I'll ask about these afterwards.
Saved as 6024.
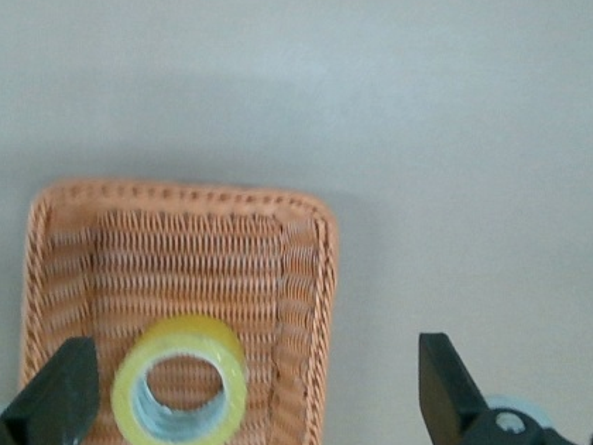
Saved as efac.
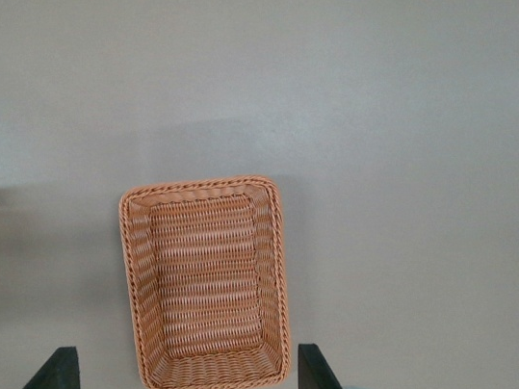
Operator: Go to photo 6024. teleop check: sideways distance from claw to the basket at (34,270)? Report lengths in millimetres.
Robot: left: 188 millimetres
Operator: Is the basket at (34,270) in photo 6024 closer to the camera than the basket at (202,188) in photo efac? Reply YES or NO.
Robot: YES
